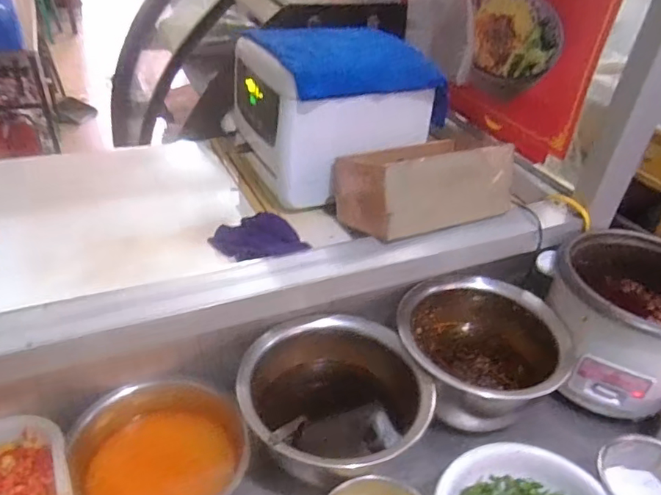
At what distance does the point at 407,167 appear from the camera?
30.94 inches

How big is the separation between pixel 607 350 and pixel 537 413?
165 mm

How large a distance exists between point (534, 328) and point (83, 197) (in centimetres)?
81.8

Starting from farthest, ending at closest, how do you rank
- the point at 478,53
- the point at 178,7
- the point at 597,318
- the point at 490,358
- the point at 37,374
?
the point at 178,7, the point at 478,53, the point at 490,358, the point at 597,318, the point at 37,374

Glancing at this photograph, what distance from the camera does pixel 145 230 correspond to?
907 millimetres

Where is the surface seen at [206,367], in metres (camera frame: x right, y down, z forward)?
(-0.186, 0.183, 0.774)

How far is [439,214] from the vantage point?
852 millimetres

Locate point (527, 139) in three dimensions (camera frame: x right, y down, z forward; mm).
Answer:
(396, -211, 1082)

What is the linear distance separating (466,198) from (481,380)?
0.991ft

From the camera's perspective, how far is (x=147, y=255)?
84.9cm

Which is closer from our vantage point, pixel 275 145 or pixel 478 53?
pixel 275 145

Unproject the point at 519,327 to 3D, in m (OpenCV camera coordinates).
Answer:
(0.320, 0.140, 0.880)

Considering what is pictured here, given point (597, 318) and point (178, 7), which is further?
point (178, 7)

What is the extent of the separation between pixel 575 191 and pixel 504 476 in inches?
21.30

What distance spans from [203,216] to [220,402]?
34.5 cm

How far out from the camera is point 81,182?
99.1 cm

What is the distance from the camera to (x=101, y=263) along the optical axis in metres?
0.828

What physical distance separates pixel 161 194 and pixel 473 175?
55.8 cm

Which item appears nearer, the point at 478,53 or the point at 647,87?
the point at 647,87

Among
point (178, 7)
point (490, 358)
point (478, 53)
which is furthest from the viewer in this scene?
point (178, 7)

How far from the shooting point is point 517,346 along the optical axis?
87.9 centimetres

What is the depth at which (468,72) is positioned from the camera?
1.198 m

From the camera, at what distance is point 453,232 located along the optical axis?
0.874 metres
